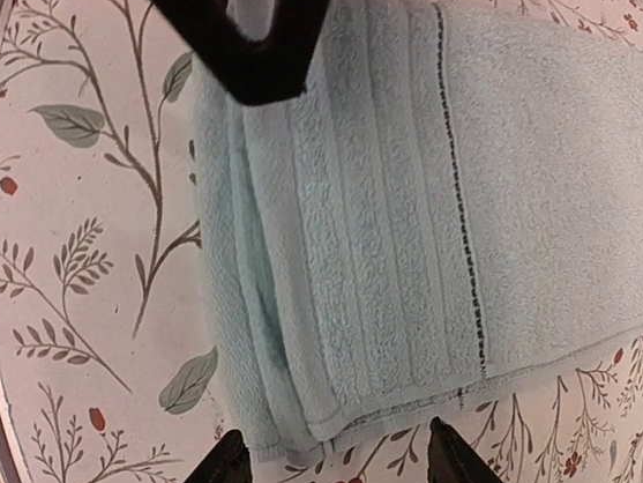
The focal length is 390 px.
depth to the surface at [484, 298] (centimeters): 14.0
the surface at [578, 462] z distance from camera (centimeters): 15.3
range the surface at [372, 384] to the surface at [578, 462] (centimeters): 13.7
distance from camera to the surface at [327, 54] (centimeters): 12.5
